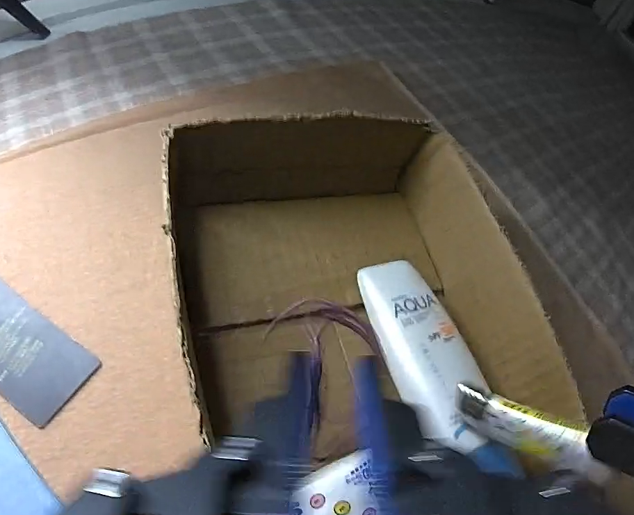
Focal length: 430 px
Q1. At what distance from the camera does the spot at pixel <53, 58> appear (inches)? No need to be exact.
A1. Around 12 inches.

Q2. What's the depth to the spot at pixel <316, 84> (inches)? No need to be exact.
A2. Around 14 inches.

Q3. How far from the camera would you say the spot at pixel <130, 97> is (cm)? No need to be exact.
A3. Around 31 centimeters.

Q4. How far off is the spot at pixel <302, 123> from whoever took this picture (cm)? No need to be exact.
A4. Around 23 centimeters.

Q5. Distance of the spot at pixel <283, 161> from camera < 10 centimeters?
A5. Nope.

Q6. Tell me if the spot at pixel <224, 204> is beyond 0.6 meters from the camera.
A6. Nope.

